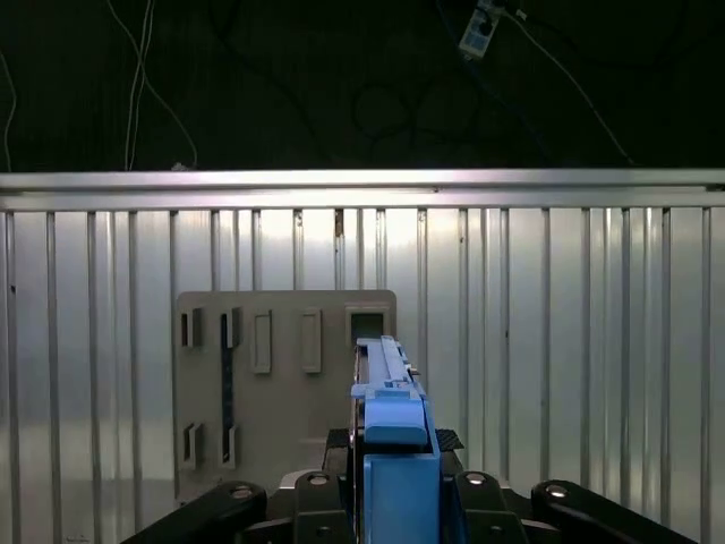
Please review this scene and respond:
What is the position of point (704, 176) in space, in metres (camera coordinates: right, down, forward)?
(0.336, -0.098, 0.434)

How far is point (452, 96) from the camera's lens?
1271 millimetres

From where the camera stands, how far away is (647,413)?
440 millimetres

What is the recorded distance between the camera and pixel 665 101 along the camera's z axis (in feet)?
4.21

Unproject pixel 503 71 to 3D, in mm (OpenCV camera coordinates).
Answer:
(409, -583, 1269)

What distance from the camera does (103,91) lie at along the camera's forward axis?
1.28 meters

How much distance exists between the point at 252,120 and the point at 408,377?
1.26 m

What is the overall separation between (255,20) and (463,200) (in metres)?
1.14

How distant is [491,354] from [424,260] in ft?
0.37

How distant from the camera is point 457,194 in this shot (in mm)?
435

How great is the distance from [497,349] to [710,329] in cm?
21.3

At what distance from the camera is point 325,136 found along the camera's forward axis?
4.199 ft

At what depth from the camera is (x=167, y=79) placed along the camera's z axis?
50.46 inches

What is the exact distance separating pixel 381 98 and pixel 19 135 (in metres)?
1.04

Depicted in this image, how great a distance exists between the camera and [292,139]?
1.28m

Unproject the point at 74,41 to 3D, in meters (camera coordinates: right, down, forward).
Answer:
(-0.823, -0.680, 1.281)

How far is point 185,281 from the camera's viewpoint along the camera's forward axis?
436 millimetres

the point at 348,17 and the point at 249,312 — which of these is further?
the point at 348,17

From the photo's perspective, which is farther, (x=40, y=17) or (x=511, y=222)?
(x=40, y=17)

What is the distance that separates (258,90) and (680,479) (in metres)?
1.27

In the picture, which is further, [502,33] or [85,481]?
[502,33]
